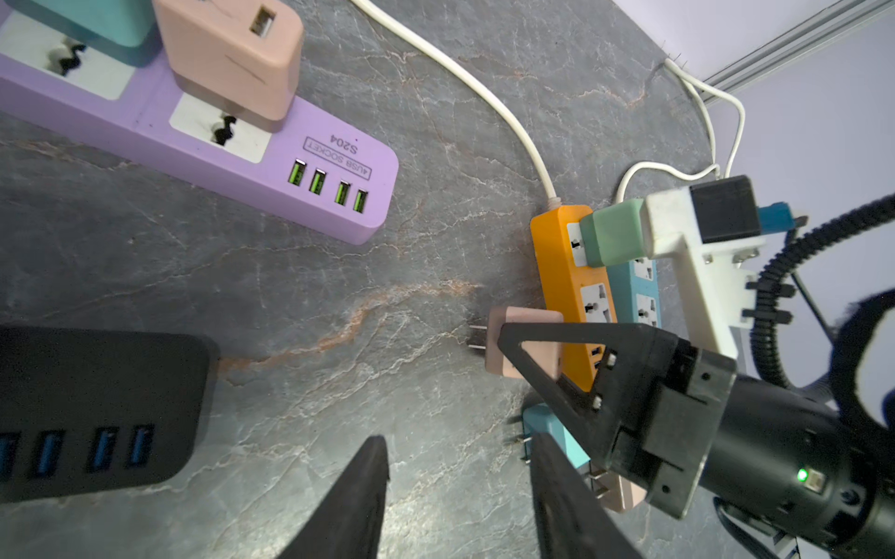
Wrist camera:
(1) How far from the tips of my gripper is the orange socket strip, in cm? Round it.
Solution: 18 cm.
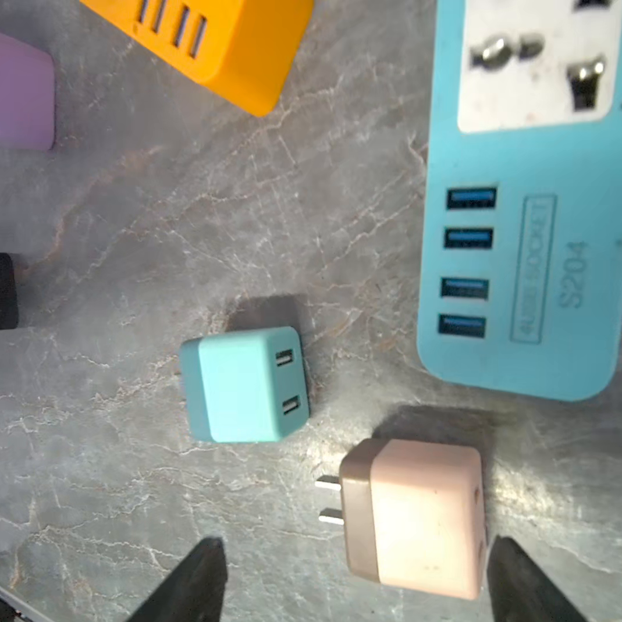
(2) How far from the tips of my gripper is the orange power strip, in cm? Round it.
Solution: 15 cm.
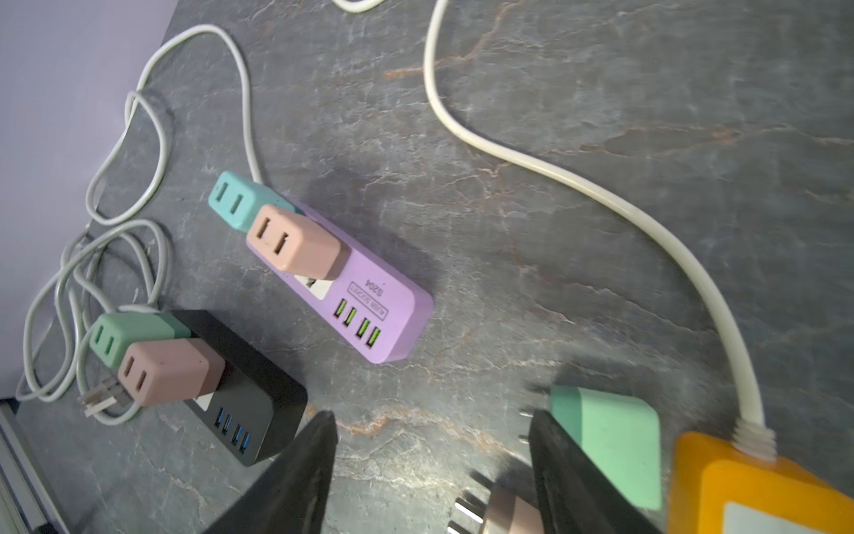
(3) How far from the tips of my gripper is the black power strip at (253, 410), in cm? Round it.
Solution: 18 cm.
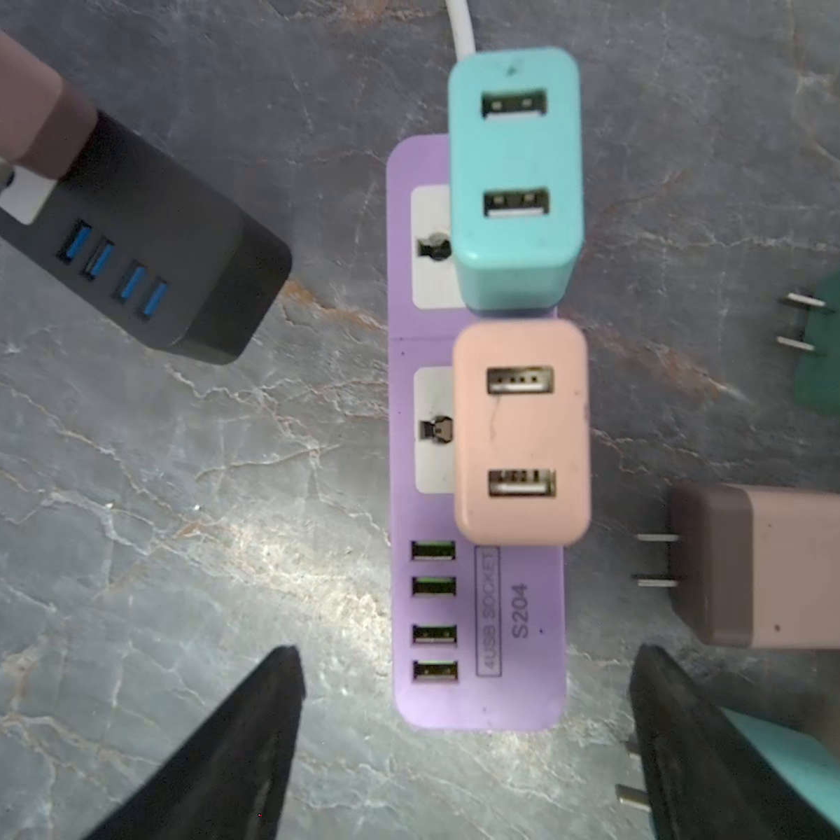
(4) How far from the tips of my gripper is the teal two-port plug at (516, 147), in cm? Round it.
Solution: 10 cm.
